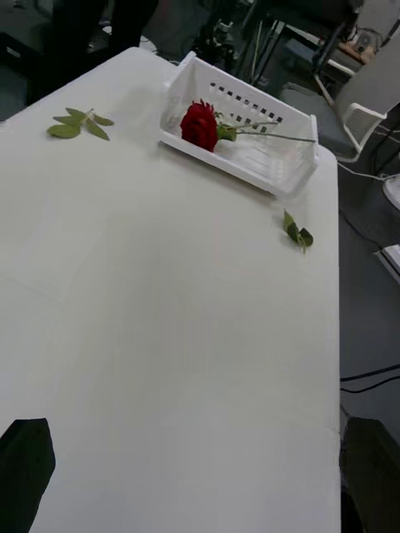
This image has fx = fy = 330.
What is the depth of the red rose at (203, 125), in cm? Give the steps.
Actual size: about 7.6 cm
Opposite edges: (185, 116), (216, 131)
Size in pixels = sqrt((216 - 185)^2 + (131 - 116)^2) = 34 px
Depth = focal length * actual size / size in pixels = 330 * 7.6 / 34 = 73.8 cm
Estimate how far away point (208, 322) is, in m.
0.51
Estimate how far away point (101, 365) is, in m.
0.41
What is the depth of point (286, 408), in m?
0.47
